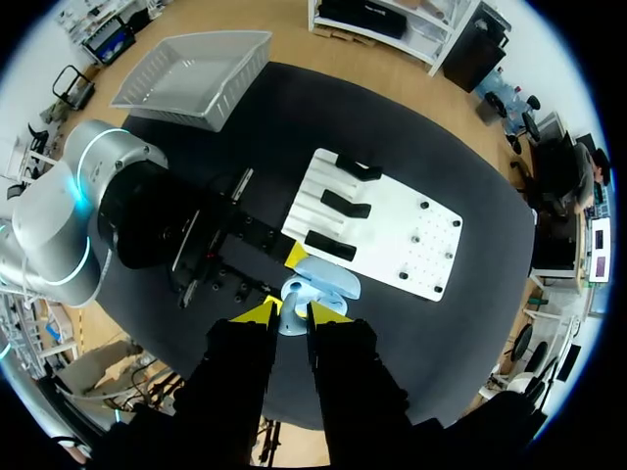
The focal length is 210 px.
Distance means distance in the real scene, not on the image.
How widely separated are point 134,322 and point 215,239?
14.03 inches

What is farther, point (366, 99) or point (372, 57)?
point (372, 57)

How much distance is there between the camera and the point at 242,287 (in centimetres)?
15.1

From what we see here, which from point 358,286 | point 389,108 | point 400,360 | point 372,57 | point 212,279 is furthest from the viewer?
point 372,57

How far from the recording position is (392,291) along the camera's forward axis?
295 mm

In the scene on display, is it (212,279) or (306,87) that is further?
(306,87)

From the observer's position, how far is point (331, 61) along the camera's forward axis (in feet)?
3.836

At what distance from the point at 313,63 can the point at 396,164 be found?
140.5 centimetres

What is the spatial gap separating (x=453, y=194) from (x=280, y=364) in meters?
0.430

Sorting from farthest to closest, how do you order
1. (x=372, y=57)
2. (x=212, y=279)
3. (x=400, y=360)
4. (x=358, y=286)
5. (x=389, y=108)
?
(x=372, y=57)
(x=389, y=108)
(x=400, y=360)
(x=212, y=279)
(x=358, y=286)

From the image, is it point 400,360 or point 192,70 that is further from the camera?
point 192,70

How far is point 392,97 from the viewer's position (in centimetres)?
113.4

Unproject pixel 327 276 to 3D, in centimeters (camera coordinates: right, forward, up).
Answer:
(1.8, 12.9, -3.1)

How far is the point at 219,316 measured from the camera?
0.967ft

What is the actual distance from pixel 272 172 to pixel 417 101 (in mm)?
1485

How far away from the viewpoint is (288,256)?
5.86 inches

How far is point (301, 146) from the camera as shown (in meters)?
0.318

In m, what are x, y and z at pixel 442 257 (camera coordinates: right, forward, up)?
(0.244, 0.293, -0.049)

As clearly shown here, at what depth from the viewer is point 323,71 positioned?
1.160 metres

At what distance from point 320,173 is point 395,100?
1.319 meters

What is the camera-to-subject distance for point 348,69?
3.809ft

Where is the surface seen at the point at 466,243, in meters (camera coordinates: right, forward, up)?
(0.315, 0.299, -0.028)

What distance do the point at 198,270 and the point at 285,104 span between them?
0.320 m
